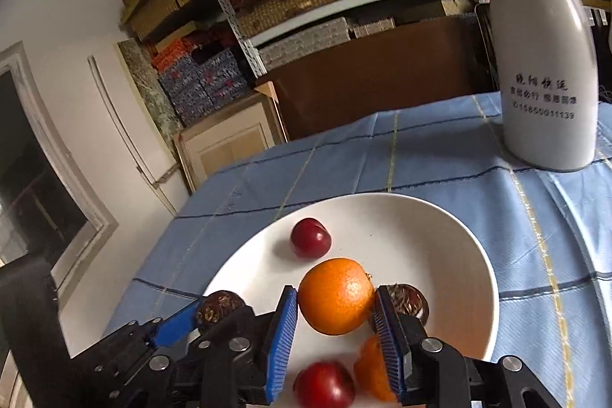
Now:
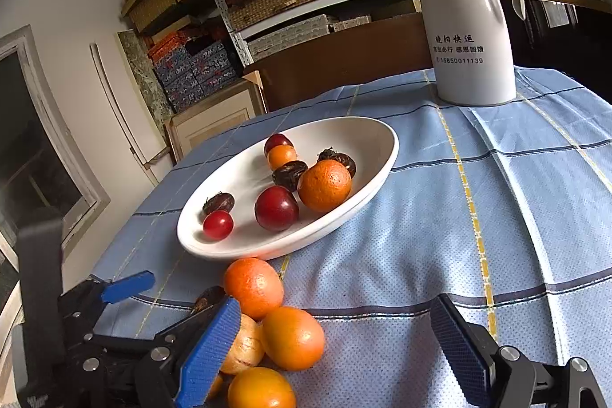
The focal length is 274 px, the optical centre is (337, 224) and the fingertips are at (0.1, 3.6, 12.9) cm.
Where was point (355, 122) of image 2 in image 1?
[414, 209]
